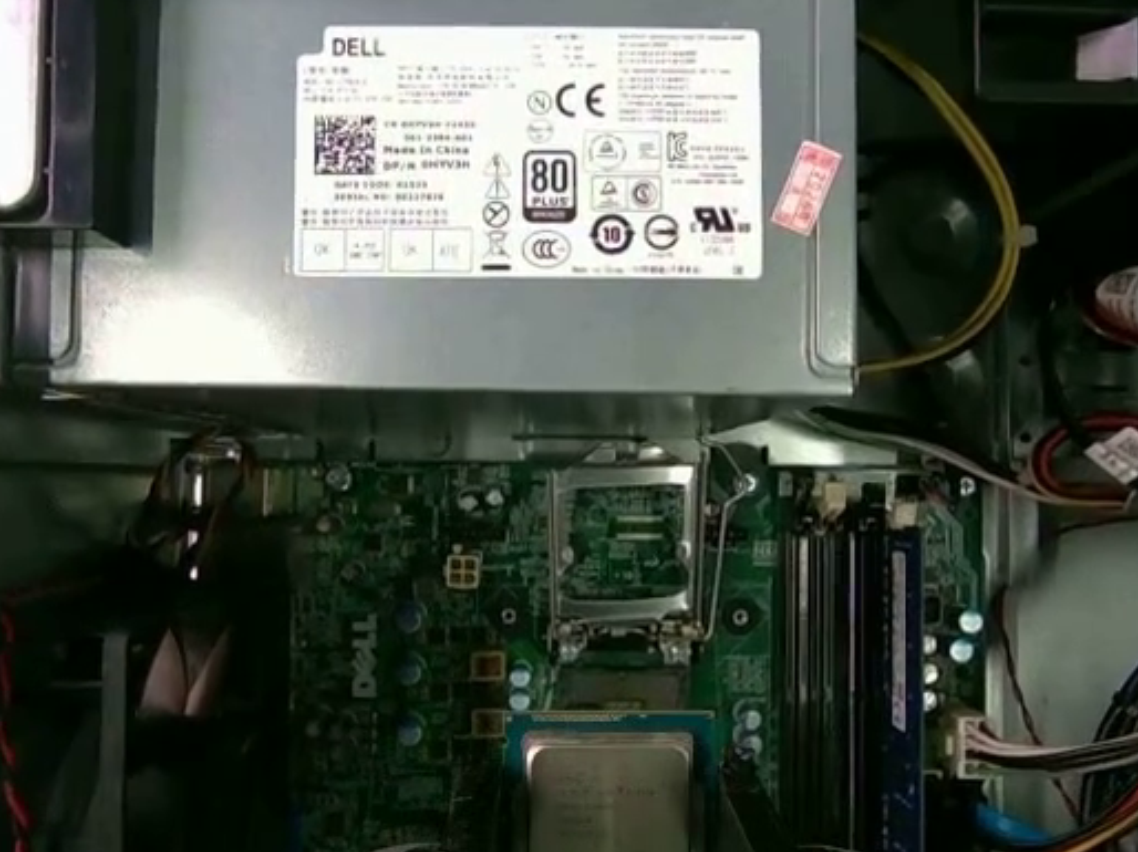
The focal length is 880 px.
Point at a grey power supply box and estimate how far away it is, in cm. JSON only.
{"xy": [512, 160], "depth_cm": 14.5}
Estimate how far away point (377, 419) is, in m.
0.216
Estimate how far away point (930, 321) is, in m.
0.300
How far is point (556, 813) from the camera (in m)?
0.149
